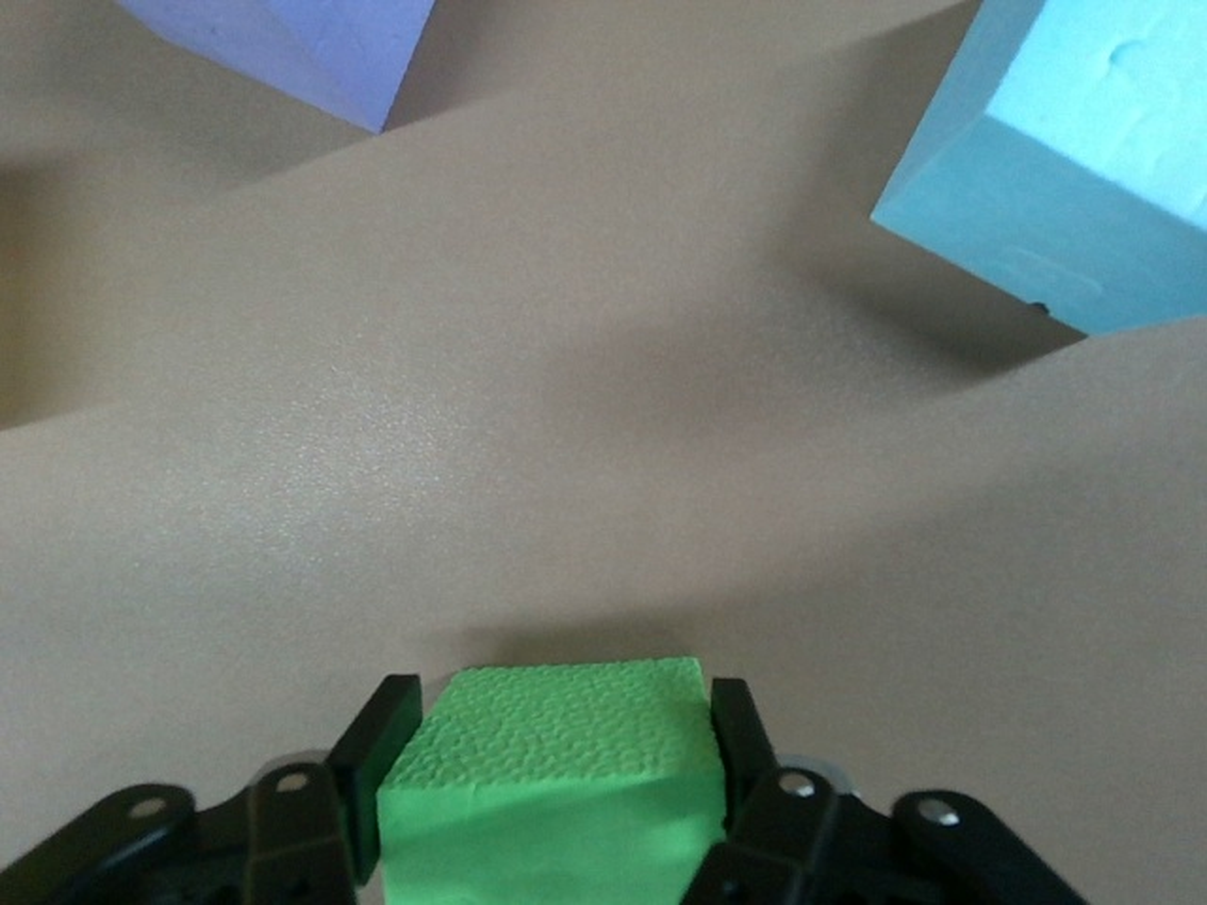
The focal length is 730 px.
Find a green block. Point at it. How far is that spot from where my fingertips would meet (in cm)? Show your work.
Where the fingertips would meet: pixel (563, 737), depth ≈ 16.4 cm
Green block: pixel (551, 783), depth ≈ 12.4 cm
Ahead = object depth - fingertip depth = 12.4 - 16.4 = -4.0 cm
Right of the fingertips ≈ 0.0 cm
Down from the fingertips ≈ -0.7 cm
Straight-line distance = sqrt(ahead^2 + right^2 + down^2) = sqrt((-4.0)^2 + 0.0^2 + (-0.7)^2) = 4.1 cm
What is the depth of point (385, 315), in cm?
18.0
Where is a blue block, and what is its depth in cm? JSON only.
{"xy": [1049, 174], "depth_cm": 12.2}
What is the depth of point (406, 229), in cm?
17.8
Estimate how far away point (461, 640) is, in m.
0.184
